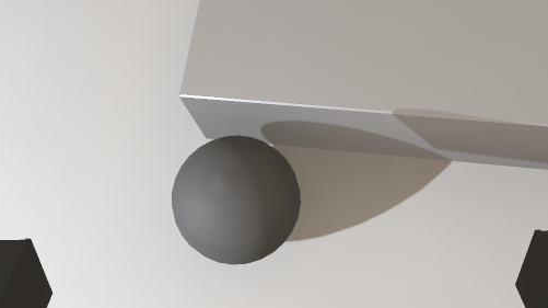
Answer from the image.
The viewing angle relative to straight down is 21 deg.
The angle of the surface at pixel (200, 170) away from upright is 65 deg.
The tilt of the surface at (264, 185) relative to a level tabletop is 36 deg.
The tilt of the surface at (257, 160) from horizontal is 36 deg.
